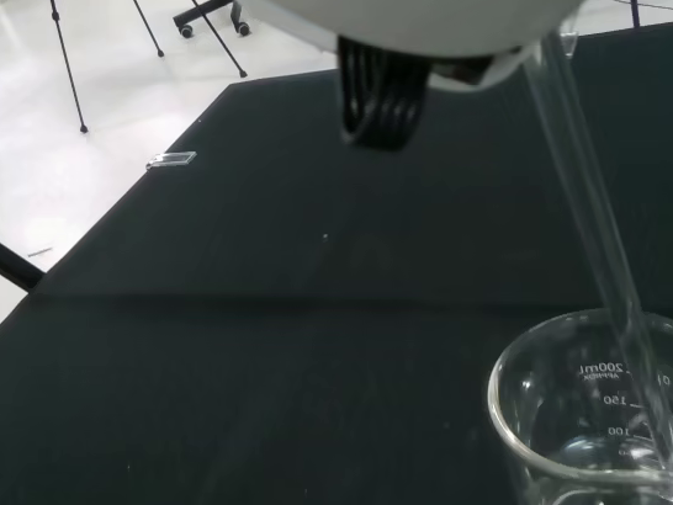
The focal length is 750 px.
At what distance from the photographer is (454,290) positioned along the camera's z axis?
16.88 inches

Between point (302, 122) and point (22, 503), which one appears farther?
point (302, 122)

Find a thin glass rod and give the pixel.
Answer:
(595, 244)

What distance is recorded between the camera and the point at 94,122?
2.965 m

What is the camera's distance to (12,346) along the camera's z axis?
1.697 feet

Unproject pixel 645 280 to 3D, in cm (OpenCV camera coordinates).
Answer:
(16.0, 1.4, 39.0)

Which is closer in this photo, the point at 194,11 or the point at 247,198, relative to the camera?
the point at 247,198

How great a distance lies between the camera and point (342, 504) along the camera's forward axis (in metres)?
0.335

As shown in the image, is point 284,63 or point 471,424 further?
point 284,63

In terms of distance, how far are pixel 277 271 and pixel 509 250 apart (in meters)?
0.151

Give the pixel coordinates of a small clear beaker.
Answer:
[613, 448]

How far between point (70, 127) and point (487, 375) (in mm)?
2901

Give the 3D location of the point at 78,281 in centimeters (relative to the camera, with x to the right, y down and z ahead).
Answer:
(-19.0, 2.2, 56.1)

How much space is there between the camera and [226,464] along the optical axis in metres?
0.374

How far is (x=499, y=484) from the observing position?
1.049ft

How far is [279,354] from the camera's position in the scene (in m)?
0.429

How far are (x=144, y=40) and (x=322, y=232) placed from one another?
11.131 feet

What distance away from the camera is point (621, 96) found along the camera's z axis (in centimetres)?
54.3

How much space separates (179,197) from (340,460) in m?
0.331
